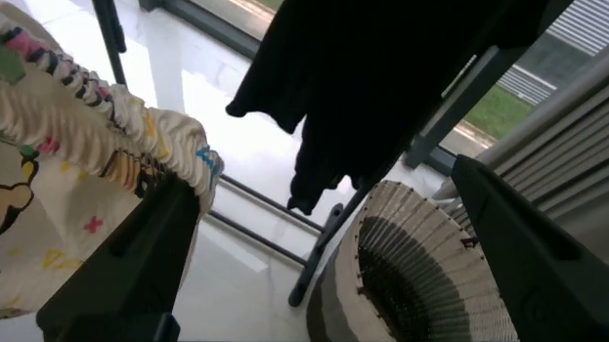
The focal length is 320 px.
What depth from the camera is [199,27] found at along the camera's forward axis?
1.643m

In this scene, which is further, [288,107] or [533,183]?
[533,183]

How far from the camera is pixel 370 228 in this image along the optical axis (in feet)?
3.132

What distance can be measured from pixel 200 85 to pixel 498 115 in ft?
4.240

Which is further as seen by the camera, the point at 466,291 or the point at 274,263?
the point at 274,263

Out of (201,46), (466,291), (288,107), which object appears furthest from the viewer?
(201,46)

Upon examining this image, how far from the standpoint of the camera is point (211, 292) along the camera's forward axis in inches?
39.89

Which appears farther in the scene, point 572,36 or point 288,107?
point 572,36

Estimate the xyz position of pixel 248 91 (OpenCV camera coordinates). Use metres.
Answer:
(-0.091, -0.130, 0.514)

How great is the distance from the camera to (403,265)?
0.997 meters

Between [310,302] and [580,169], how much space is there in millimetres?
961

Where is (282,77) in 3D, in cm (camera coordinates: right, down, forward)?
(-3.6, -14.9, 50.2)

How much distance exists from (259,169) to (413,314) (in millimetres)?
751

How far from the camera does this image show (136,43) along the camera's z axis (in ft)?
4.911

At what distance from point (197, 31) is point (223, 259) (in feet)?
3.988

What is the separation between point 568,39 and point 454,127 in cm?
44.8

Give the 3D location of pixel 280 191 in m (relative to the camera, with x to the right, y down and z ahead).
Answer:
(-0.097, 0.078, 1.243)

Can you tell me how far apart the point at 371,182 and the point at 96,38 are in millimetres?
1427

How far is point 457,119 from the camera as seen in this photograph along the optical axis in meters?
1.254

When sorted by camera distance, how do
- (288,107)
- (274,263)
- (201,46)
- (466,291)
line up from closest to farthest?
(288,107), (466,291), (274,263), (201,46)

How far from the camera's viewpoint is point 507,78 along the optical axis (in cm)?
117.4

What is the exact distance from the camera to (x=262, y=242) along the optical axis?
113.2 centimetres

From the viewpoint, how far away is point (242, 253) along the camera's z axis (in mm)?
1101
